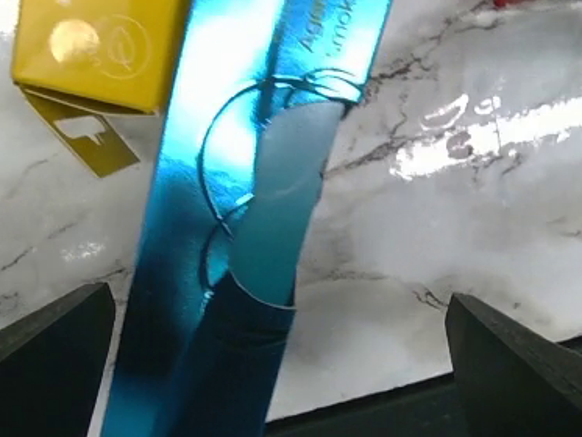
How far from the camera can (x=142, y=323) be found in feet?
0.457

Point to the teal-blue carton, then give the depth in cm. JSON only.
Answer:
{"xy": [267, 119], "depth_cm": 13.0}

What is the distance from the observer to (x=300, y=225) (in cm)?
13.6

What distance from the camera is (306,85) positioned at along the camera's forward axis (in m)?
0.129

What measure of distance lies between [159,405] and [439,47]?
12.3 cm

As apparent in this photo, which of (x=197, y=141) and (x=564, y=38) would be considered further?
(x=564, y=38)

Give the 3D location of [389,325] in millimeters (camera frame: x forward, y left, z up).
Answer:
(198, -32, -35)

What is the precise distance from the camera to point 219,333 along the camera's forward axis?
0.458ft

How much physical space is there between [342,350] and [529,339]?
0.317 ft

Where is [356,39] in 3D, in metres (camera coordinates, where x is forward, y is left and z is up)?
(0.127, -0.014, 0.037)

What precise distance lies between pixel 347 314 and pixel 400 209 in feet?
0.124

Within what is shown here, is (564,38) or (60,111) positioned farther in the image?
(564,38)

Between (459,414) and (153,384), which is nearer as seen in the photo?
(153,384)

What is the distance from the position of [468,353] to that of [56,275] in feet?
0.403

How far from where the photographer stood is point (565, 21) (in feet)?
0.577

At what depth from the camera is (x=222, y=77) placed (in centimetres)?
12.7

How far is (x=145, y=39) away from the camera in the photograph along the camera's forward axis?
13.3 cm

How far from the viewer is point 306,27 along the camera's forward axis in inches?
4.96
